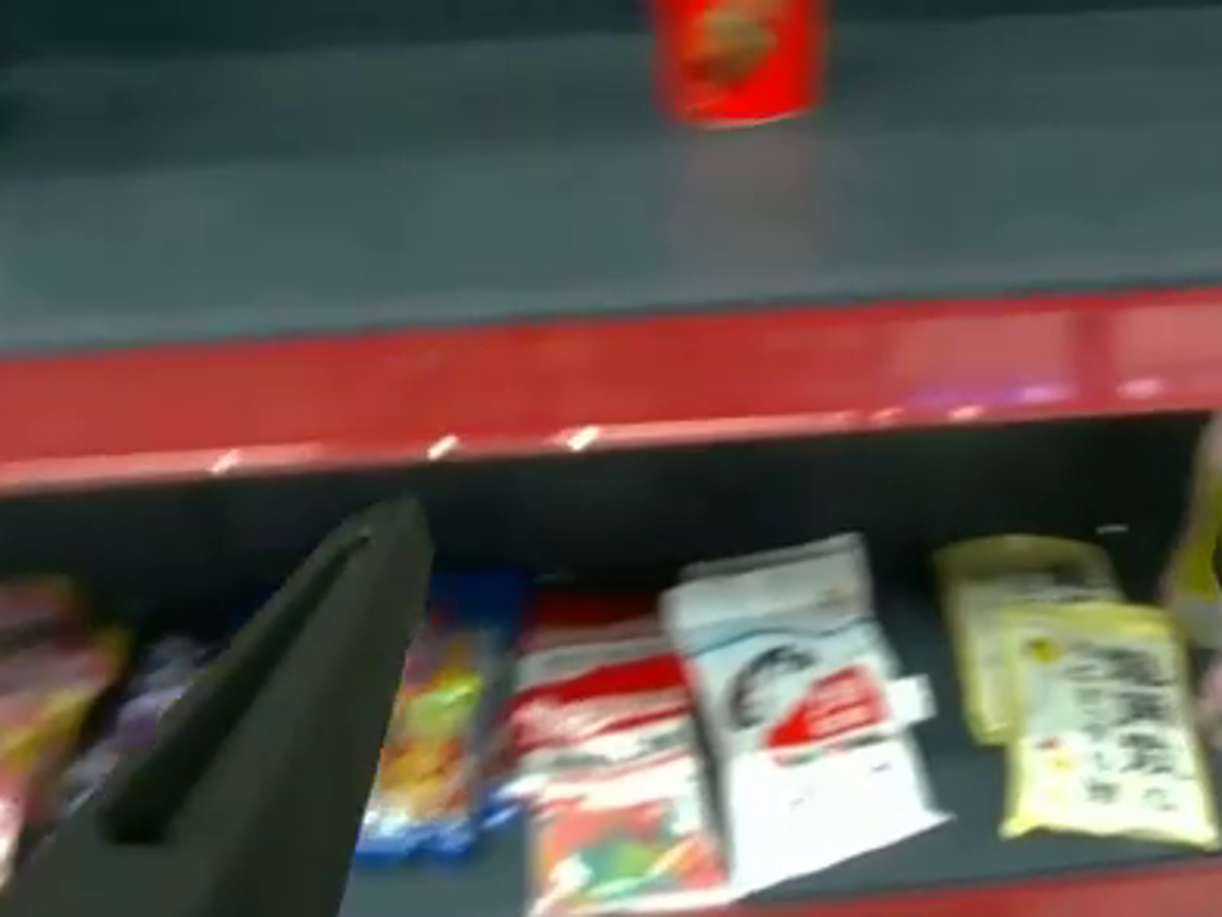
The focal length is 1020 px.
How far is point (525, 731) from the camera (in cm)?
67.2
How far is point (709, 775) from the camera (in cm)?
67.3
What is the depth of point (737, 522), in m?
0.791
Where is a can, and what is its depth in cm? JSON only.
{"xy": [759, 76], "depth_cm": 43.1}
